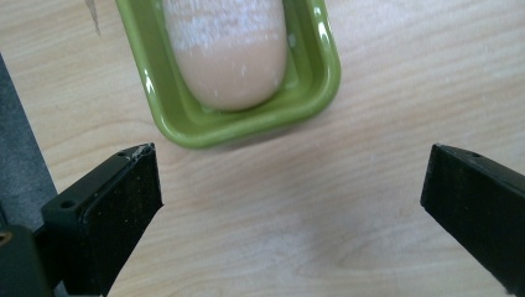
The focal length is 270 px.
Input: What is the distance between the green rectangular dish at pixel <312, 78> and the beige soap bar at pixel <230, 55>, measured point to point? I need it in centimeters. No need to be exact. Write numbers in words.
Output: Four centimetres
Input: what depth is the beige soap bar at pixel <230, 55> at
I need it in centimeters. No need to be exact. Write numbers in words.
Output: Twelve centimetres
